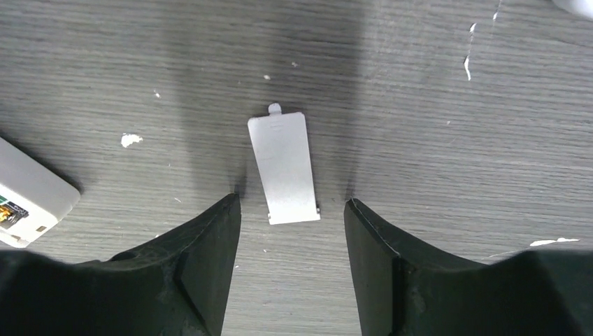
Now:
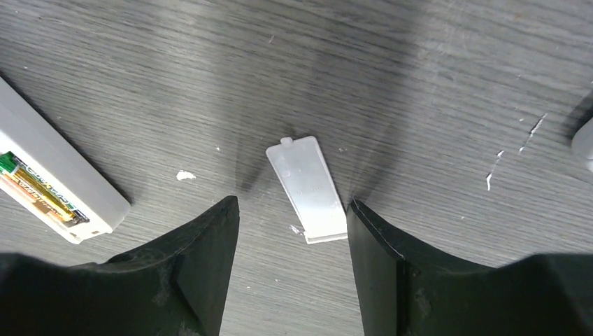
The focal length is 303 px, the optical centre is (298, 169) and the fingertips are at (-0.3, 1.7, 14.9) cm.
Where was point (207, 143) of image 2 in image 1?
[143, 90]
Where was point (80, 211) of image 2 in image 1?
[14, 203]
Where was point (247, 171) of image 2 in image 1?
[197, 118]
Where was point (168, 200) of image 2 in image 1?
[120, 177]
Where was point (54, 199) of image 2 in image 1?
out of view
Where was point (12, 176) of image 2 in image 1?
out of view
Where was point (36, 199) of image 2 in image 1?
out of view
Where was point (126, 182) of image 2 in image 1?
[66, 164]
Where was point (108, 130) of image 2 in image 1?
[25, 100]
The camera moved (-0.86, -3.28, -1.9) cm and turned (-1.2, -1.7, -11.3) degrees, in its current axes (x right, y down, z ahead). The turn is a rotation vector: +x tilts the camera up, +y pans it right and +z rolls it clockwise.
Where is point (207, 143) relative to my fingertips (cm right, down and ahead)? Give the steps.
Match in image 1: (143, 90)
Lens distortion: small
Corrected for the turn = (143, 90) rotated by (1.2, 1.7, 11.3) degrees = (172, 57)
Disparity in y = 57 - 143 = -86 px
Pixels from centre = 57 - 169 = -112 px
Depth = (focal length × move down - pixels from centre × move ahead) / disparity = (303 × (-3.28) - (-112) × (-1.9)) / (-86) = (-993.84 - 212.8) / (-86) = -1206.64 / (-86) = 14.0 cm
Right of the camera = (x - centre x) × depth / focal length = (207 - 298) × 14.0 / 303 = -4.2 cm
Down from the camera = (y - centre y) × depth / focal length = (143 - 169) × 14.0 / 303 = -1.2 cm
From the fingertips = (right, down, depth) - fingertips = (-4.2, -1.2, 14.0) - (-0.3, 1.7, 14.9) = (-3.9, -2.9, -0.9) cm
Is that point where the fingertips would close? no
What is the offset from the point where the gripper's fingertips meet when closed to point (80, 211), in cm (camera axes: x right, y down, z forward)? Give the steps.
Match in image 1: (14, 203)
Lens distortion: small
Corrected for the turn = (14, 203) rotated by (1.2, 1.7, 11.3) degrees = (30, 142)
Disparity in y = 142 - 211 = -69 px
Pixels from centre = 142 - 169 = -27 px
Depth = (focal length × move down - pixels from centre × move ahead) / disparity = (303 × (-3.28) - (-27) × (-1.9)) / (-69) = (-993.84 - 51.3) / (-69) = -1045.14 / (-69) = 15.1 cm
Right of the camera ≈ -11.0 cm
Down from the camera ≈ 2.1 cm
From the fingertips = (right, down, depth) - fingertips = (-11.0, 2.1, 15.1) - (-0.3, 1.7, 14.9) = (-10.7, 0.4, 0.2) cm
Is that point where the fingertips would close? no
